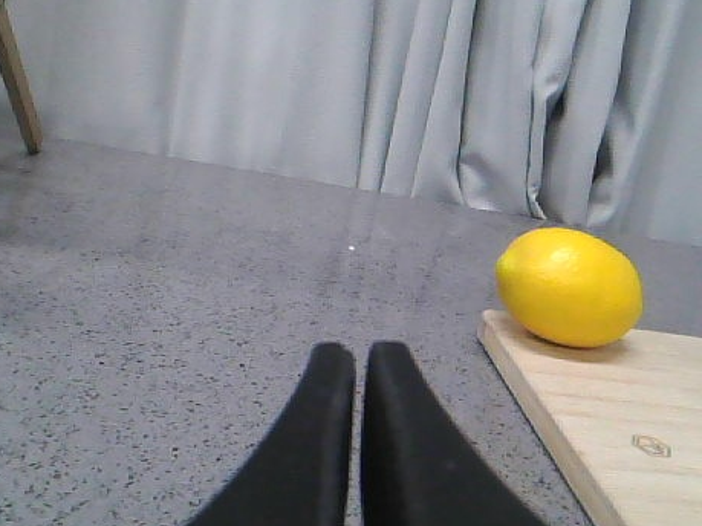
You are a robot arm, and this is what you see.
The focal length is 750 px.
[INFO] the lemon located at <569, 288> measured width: 7.8 centimeters.
